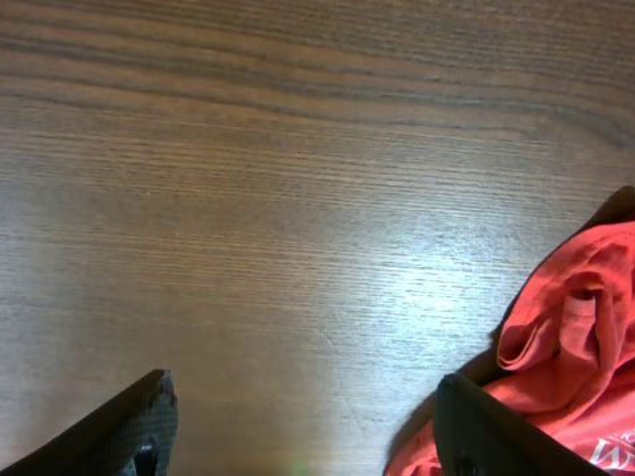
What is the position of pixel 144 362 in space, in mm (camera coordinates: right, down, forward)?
(-102, 74, 249)

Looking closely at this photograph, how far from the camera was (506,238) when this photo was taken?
0.737 feet

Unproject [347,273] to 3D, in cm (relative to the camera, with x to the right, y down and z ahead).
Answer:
(1.6, 1.9, 22.8)

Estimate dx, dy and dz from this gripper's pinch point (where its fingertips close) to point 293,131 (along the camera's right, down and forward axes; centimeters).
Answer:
(-0.8, -8.2, 9.6)

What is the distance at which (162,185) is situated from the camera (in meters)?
0.20

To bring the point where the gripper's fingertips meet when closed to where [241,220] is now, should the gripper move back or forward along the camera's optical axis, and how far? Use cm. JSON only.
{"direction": "forward", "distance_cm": 11.5}

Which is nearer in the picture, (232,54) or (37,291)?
(232,54)

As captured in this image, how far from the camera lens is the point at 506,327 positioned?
0.819ft

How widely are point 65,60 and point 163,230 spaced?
0.275ft

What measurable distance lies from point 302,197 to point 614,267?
0.17m

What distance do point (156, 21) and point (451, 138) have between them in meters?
0.14

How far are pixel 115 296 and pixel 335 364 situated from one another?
0.430 ft

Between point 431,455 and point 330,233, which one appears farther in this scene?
point 431,455

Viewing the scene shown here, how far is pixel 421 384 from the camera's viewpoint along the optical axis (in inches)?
10.70

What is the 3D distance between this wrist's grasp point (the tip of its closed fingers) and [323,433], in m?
0.22

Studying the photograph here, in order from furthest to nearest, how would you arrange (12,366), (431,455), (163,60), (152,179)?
(431,455)
(12,366)
(152,179)
(163,60)

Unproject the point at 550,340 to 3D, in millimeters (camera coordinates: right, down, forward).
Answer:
(134, 59, 249)

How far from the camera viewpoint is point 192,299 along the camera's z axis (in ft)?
0.76

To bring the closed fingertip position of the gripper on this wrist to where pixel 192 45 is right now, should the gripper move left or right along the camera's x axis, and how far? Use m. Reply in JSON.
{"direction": "left", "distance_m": 0.048}

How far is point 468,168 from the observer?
0.20 metres

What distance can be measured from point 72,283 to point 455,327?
0.699ft

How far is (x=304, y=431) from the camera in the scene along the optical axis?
286 mm

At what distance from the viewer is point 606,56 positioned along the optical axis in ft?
0.61

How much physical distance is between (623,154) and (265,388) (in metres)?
0.23

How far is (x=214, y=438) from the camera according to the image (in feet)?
0.93

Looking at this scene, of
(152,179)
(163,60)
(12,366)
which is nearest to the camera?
(163,60)

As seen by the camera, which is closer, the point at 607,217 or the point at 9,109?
the point at 9,109
